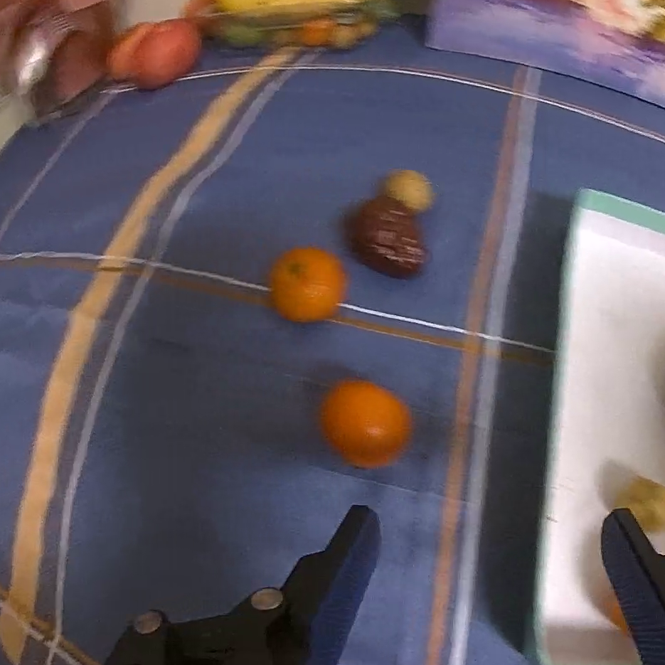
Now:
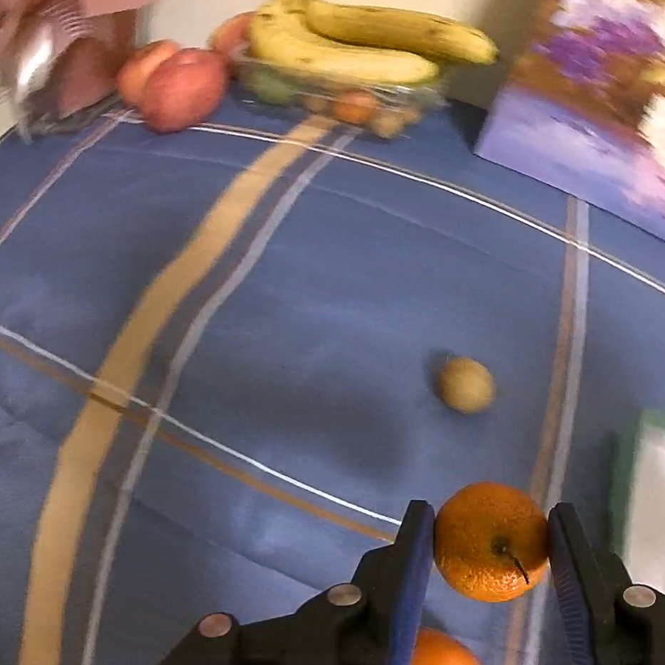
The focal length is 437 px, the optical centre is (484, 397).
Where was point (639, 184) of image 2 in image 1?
[585, 44]
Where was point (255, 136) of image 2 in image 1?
[231, 71]
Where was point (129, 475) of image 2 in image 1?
[124, 314]
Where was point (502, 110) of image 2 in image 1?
[441, 4]
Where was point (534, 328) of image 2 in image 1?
[479, 154]
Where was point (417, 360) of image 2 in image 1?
[368, 185]
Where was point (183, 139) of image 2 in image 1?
[170, 89]
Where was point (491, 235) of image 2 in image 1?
[439, 97]
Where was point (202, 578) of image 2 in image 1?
[173, 378]
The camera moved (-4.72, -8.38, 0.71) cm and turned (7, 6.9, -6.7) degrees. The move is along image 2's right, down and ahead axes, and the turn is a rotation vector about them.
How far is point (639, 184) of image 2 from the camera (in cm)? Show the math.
Match in image 1: (585, 44)
Lens distortion: too large to triangulate
Depth by eye ~ 32.1 cm
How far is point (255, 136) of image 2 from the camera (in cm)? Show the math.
Match in image 1: (231, 71)
Lens distortion: too large to triangulate
Depth by eye ~ 25.9 cm
